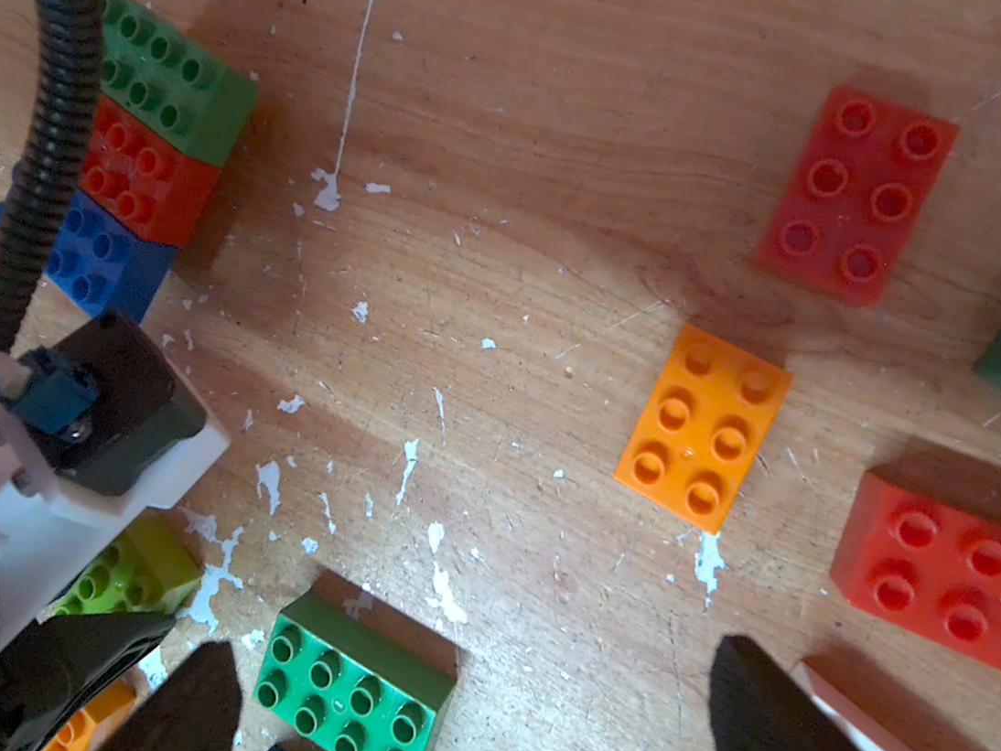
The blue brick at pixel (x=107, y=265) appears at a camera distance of 21.7 cm.
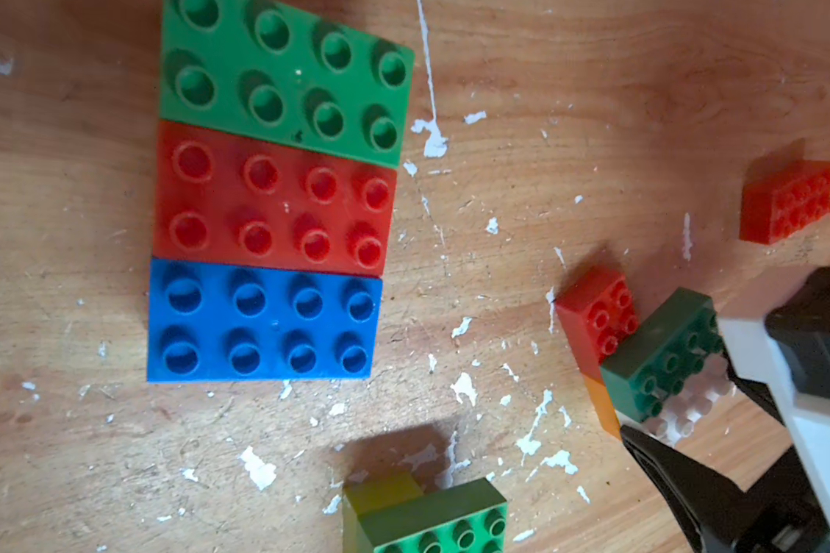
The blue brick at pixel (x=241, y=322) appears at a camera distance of 14.0 cm.
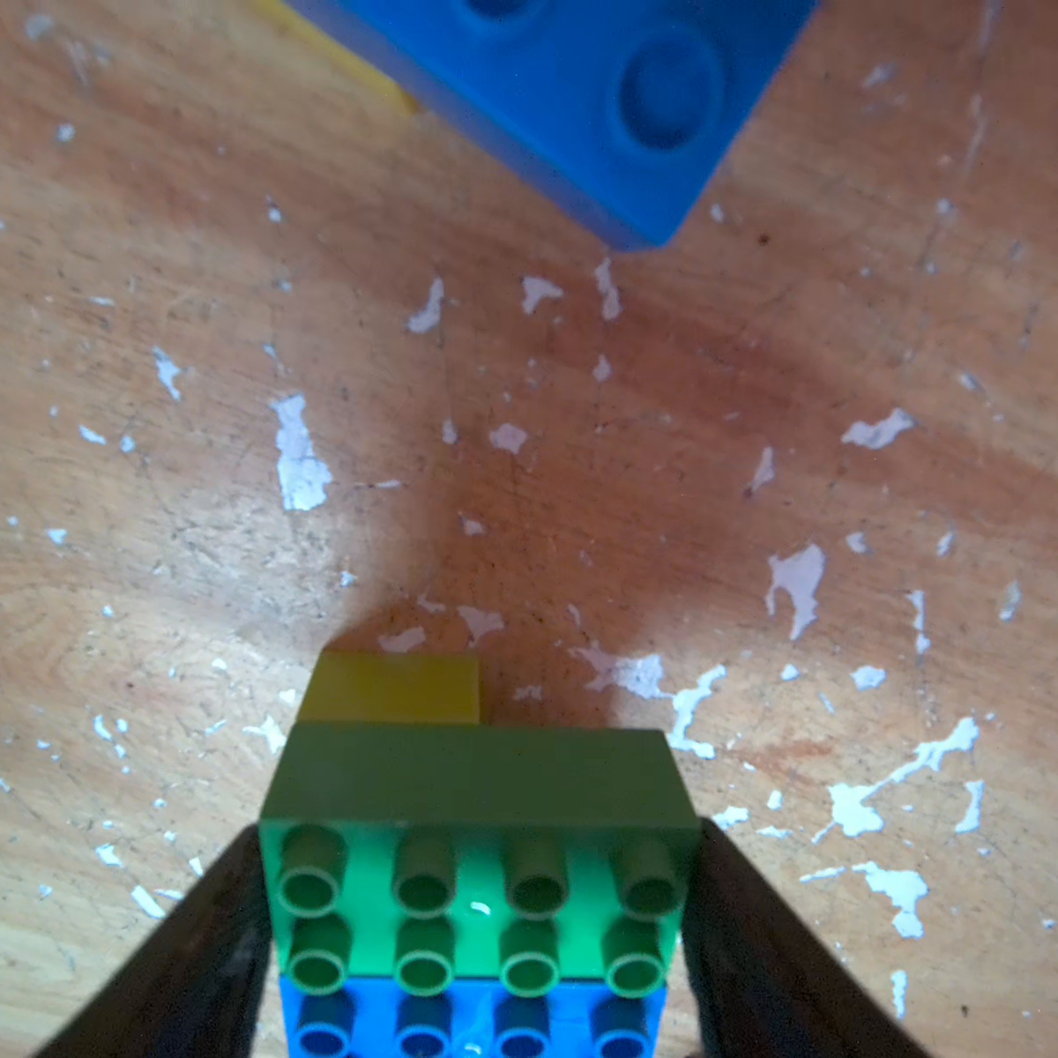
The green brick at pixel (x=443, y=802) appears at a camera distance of 8.6 cm.
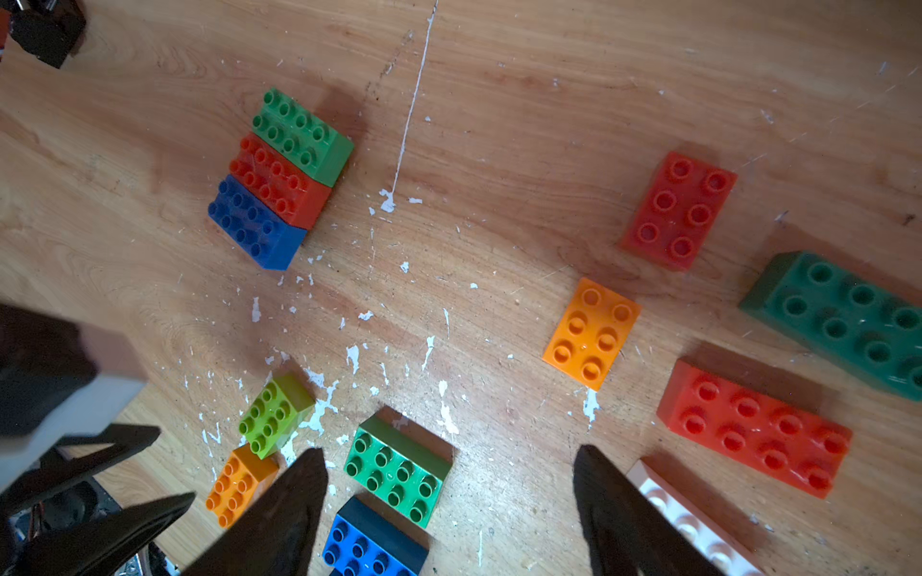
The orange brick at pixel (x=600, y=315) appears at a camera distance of 17.0 cm.
